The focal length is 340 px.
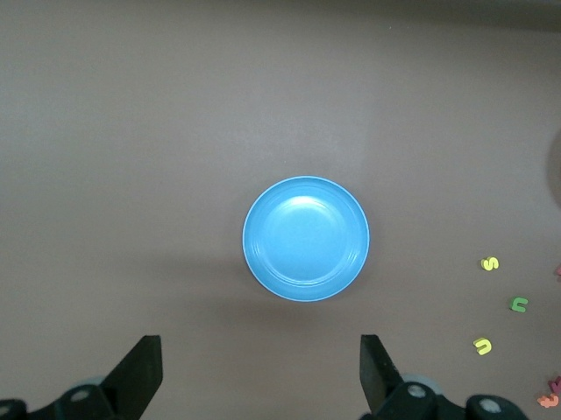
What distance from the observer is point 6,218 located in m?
0.539

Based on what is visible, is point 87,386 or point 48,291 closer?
point 87,386

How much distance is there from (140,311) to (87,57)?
16.24 inches

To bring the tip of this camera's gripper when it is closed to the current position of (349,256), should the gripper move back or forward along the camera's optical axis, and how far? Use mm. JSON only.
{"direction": "forward", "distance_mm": 380}

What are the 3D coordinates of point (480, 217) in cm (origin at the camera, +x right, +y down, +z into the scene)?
(32.7, 0.6, 55.8)

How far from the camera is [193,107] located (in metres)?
0.536

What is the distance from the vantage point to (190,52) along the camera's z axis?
53.0 centimetres

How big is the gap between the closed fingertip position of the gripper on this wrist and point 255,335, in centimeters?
42.1

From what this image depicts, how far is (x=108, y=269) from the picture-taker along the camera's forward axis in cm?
54.8

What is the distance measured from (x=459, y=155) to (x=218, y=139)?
0.391 meters

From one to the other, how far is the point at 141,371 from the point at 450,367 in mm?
592

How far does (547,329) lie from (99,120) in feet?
2.681

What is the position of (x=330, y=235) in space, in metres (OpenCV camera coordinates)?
(0.075, 0.035, 0.548)

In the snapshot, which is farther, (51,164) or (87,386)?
(51,164)

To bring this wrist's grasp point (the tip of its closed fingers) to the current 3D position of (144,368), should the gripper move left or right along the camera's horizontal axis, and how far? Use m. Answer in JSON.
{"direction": "left", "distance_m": 0.044}

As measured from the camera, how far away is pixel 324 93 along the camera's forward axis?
21.25 inches

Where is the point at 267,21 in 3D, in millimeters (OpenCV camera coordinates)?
(-24, -303, 530)

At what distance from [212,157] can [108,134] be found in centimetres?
16.9

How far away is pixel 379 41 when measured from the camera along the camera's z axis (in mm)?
536

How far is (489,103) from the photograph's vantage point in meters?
0.547

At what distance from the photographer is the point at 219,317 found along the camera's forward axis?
557 millimetres

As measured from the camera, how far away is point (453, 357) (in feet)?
1.874

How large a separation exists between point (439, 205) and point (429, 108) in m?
0.159

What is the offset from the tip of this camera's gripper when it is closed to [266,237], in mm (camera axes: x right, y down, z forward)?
(-17, -25, 379)
